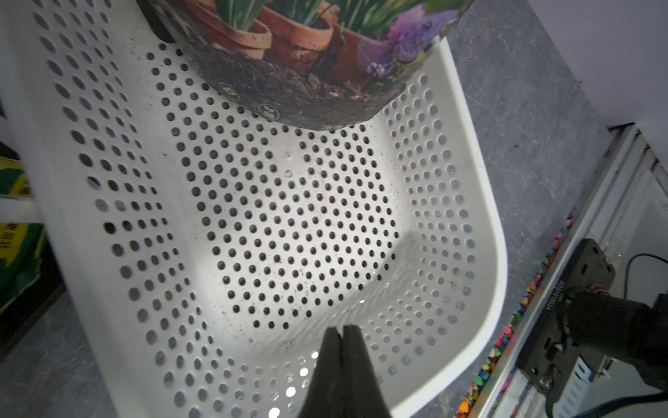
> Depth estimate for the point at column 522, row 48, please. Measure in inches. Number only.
12.5
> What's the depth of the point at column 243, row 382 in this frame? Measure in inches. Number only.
6.9
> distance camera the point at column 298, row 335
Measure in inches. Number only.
8.1
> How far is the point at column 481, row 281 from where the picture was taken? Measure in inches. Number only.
7.1
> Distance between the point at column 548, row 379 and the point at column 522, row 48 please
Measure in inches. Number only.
15.6
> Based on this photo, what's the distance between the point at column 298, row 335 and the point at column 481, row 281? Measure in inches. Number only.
6.1
